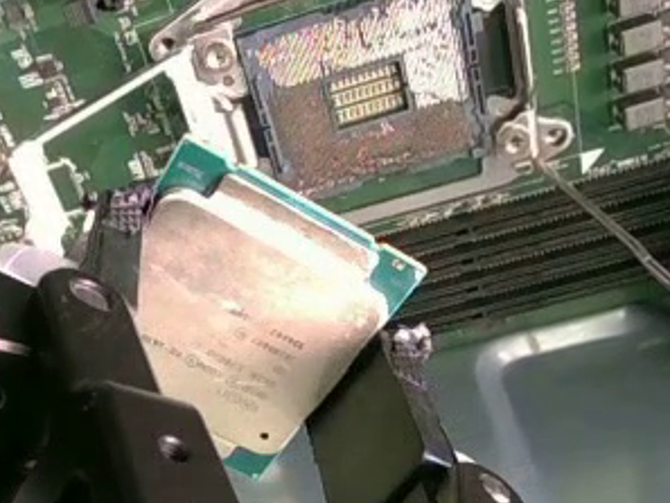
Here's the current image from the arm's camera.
Measured from the camera, the surface at (416, 37) is 24.4 centimetres away.
From the viewpoint of this photo, the surface at (490, 62) is 25.0 centimetres away.
Along the camera's viewing axis, the surface at (240, 280) is 14.5 centimetres out.
The surface at (495, 368) sits 28.9 centimetres from the camera.
